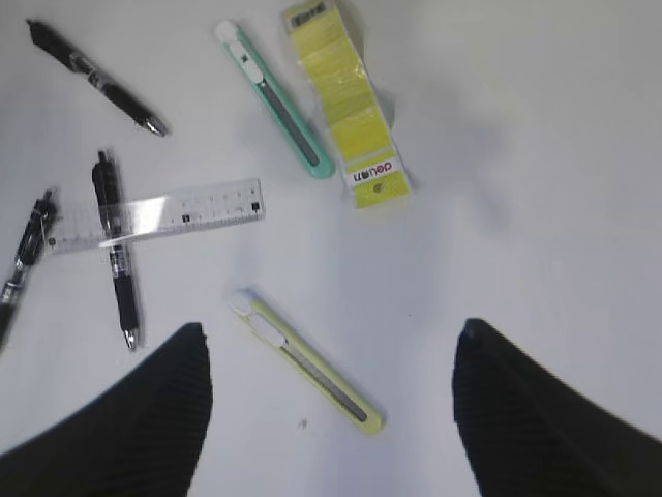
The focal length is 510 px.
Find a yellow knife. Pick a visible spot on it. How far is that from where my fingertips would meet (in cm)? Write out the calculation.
Where the fingertips would meet: pixel (327, 335), depth ≈ 12.1 cm
Yellow knife: pixel (305, 361), depth ≈ 33.2 cm
Forward = object depth - fingertip depth = 33.2 - 12.1 = 21.1 cm
Right of the fingertips ≈ -1.7 cm
Down from the fingertips ≈ 6.1 cm
Total distance = √(forward² + right² + down²) = √(21.1² + (-1.7)² + 6.1²) = 22.0 cm
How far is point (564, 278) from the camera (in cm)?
30.7
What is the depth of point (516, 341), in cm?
31.2
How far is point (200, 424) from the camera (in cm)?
11.1
